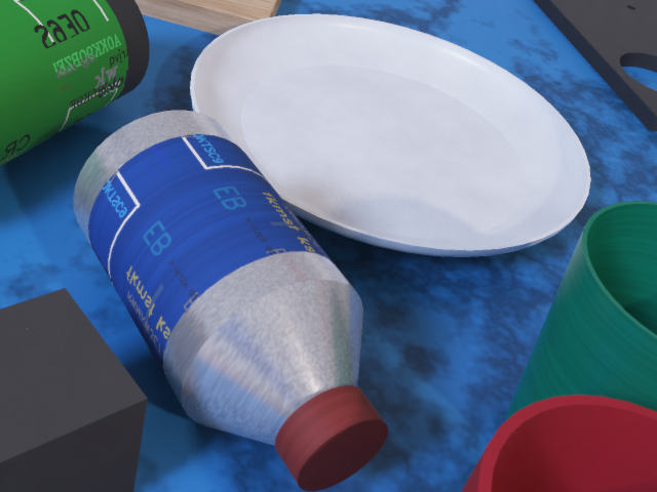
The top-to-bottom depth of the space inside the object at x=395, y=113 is 17 mm.
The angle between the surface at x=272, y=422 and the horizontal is 83 degrees.
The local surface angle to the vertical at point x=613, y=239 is 5 degrees.
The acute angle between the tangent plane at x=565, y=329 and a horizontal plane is 85 degrees.
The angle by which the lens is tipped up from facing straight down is 51 degrees.
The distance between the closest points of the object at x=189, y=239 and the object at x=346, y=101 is 15 mm.
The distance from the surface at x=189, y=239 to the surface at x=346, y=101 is 208 mm.
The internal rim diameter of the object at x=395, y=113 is 192 mm.
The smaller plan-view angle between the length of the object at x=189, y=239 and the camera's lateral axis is 58 degrees.
